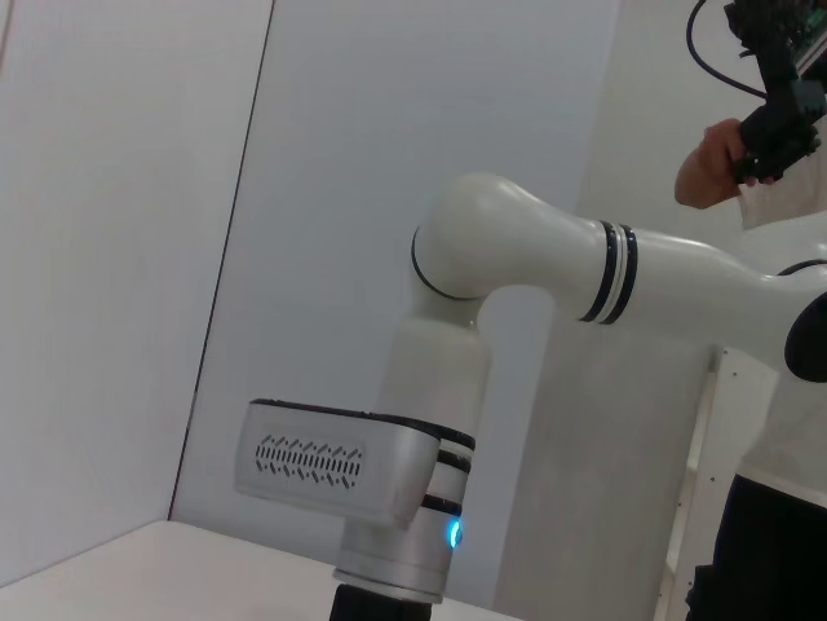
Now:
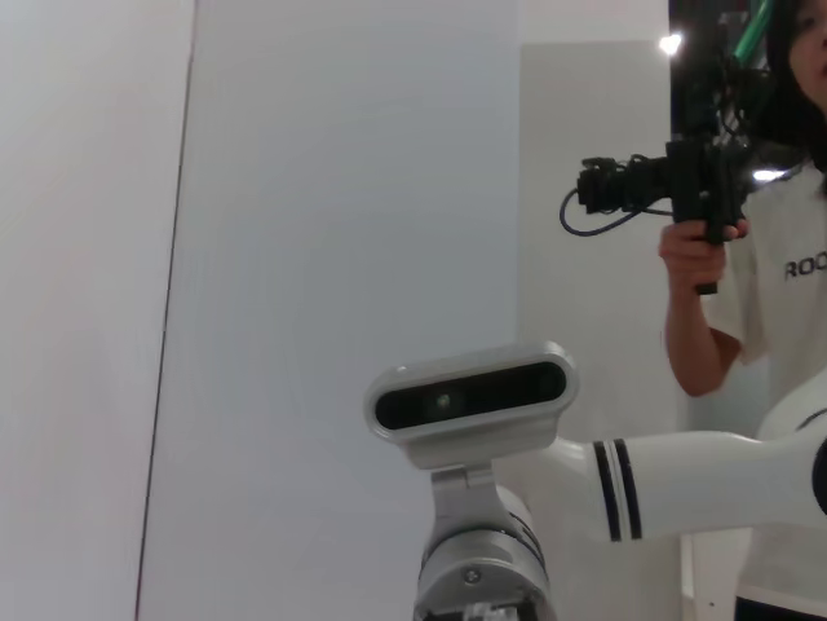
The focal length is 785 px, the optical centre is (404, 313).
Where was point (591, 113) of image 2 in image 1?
out of view
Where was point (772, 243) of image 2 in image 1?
out of view
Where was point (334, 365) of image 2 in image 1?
[397, 206]
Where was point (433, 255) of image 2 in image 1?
[510, 112]
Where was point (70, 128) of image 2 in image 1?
out of view
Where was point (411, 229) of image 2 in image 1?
[493, 82]
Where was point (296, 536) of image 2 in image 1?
[342, 354]
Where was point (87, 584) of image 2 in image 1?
[158, 363]
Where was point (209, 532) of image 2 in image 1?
[267, 338]
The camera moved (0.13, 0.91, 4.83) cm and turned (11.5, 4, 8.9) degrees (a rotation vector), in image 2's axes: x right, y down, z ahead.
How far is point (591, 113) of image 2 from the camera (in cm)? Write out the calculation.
Same point in image 1: out of view, so can't triangulate
Depth ~ 192.4 cm
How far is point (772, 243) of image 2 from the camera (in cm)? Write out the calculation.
Same point in image 1: out of view, so can't triangulate
Depth ~ 106.1 cm
